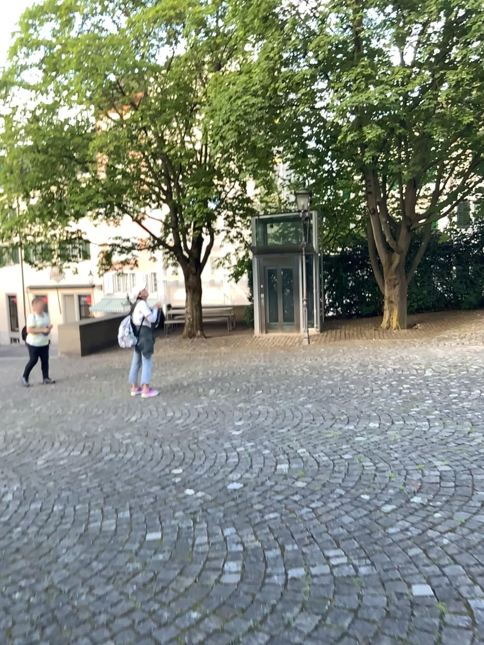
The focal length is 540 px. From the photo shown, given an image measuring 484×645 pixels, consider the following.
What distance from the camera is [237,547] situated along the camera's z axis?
2.76 metres

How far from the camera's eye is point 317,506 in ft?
10.3

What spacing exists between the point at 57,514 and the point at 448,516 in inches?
93.5

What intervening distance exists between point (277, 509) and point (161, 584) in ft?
2.96

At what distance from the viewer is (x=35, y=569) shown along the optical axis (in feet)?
9.05

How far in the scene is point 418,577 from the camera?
7.64ft

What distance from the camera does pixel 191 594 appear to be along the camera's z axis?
2.37 meters

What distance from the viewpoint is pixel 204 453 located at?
14.6 feet

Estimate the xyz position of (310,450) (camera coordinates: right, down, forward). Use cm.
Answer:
(54, 105, 420)

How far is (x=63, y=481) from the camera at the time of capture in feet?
13.5

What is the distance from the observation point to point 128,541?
9.71 feet

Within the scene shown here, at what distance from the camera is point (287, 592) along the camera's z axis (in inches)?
91.3

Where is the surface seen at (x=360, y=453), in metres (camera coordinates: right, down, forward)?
(0.88, 1.02, 3.99)

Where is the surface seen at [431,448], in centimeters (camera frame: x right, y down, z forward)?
(139, 97, 394)
